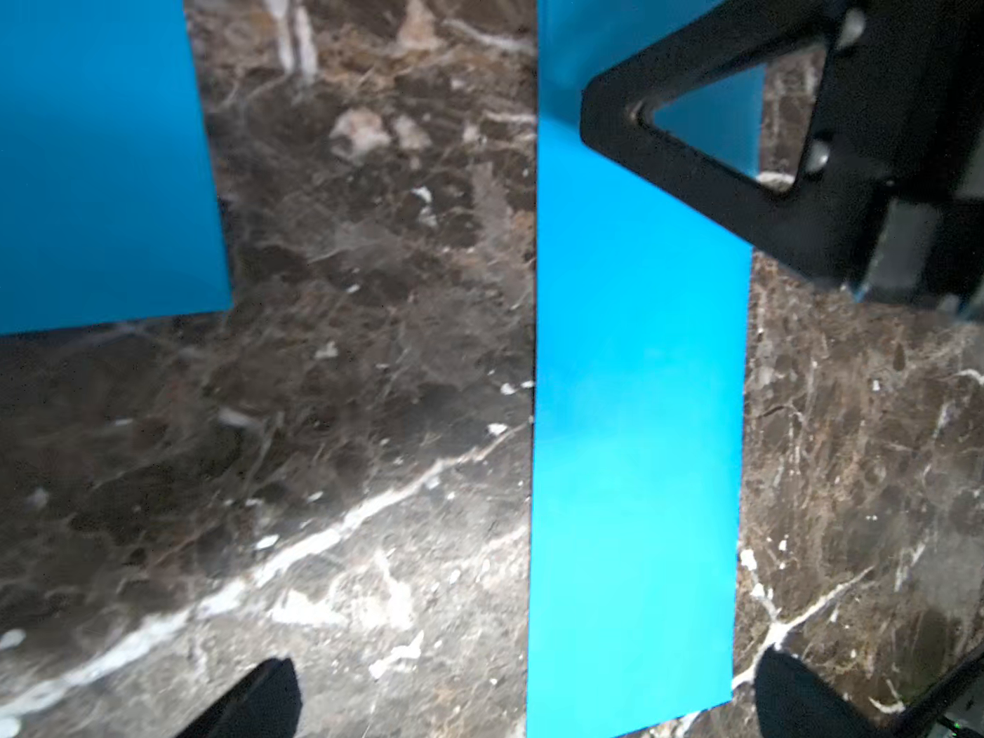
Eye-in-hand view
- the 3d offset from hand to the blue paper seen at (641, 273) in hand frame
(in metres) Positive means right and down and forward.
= [0.049, -0.048, 0.130]
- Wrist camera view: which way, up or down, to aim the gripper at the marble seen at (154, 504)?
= up
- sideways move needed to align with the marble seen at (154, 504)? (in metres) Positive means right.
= -0.092
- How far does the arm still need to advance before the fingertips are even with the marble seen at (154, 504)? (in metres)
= 0.034
